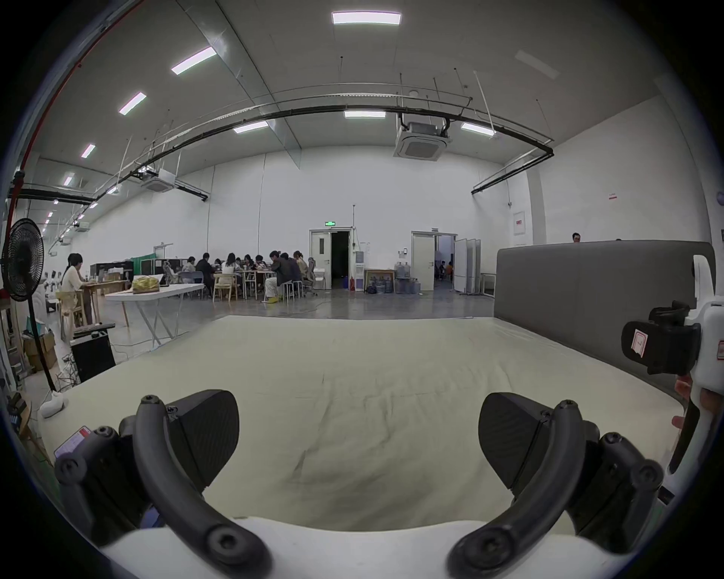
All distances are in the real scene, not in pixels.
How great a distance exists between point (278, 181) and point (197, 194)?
338.4cm

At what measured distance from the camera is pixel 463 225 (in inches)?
287.74

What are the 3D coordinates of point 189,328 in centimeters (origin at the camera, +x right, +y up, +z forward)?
(-258.6, -57.4, 250.3)

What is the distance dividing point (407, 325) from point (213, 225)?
8.92 m

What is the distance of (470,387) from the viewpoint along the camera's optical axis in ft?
1.81

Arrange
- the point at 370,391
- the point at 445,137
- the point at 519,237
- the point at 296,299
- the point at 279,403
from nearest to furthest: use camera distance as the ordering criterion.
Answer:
1. the point at 279,403
2. the point at 370,391
3. the point at 445,137
4. the point at 296,299
5. the point at 519,237

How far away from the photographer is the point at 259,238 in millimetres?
7190

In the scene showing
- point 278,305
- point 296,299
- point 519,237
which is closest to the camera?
point 278,305

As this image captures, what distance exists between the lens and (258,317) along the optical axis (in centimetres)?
138.0

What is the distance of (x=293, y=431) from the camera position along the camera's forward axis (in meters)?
0.39

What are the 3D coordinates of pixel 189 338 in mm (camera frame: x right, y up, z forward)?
(-906, -250, 867)

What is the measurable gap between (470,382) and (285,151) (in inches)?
355.62

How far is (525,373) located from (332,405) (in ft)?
2.15

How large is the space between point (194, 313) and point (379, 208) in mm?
6449

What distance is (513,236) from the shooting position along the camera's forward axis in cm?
718.0

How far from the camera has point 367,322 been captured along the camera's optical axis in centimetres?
135.5

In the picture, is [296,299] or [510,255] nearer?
[510,255]

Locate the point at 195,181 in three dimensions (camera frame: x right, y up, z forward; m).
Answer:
(-7.225, 4.724, 6.652)

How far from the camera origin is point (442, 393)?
0.54 m

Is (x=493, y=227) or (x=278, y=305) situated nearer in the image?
(x=278, y=305)

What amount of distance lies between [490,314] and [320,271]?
5310 mm

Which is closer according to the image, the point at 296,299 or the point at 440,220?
the point at 296,299

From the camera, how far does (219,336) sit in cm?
95.2
